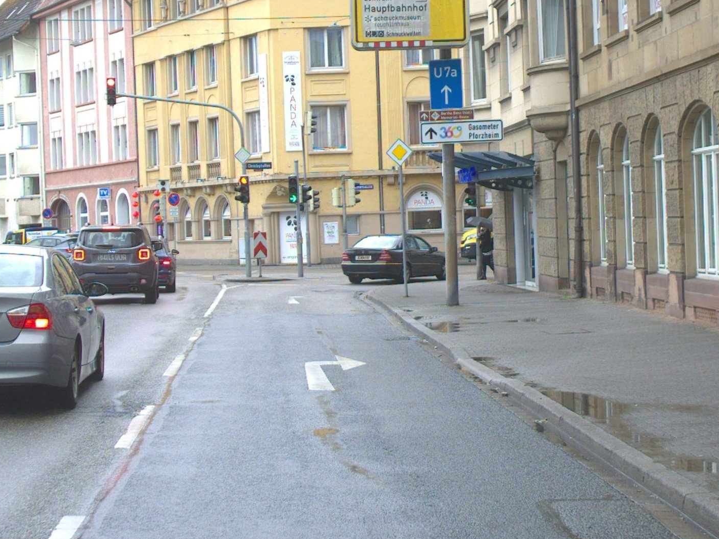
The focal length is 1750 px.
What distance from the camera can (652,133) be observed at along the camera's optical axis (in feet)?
87.6

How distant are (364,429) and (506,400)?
2.51 meters

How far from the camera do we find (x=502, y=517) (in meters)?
9.30

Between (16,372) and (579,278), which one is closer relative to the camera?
(16,372)

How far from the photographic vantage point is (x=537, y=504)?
31.8ft

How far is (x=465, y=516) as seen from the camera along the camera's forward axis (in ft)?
30.8

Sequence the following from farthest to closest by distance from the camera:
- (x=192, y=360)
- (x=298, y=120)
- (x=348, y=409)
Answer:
1. (x=298, y=120)
2. (x=192, y=360)
3. (x=348, y=409)

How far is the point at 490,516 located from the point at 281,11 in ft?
211

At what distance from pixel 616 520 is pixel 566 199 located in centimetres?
2593

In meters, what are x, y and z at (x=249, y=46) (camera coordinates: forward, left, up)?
(75.43, 4.76, 9.61)

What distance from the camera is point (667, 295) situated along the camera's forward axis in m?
26.3

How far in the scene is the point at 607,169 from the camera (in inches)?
1217

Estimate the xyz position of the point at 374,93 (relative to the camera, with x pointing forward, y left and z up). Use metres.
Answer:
(71.93, -0.62, 7.22)

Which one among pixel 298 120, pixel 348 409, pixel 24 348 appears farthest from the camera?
pixel 298 120

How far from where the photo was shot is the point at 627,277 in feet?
95.4

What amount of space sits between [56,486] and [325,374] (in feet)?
25.6

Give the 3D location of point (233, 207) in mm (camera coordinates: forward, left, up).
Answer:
(78115, 5636, 2751)

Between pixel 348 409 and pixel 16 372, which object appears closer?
pixel 16 372

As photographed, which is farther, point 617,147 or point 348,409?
point 617,147

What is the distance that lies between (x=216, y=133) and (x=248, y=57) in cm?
469

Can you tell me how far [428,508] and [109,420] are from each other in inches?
200

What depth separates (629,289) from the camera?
2898 cm

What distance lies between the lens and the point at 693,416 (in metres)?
13.5
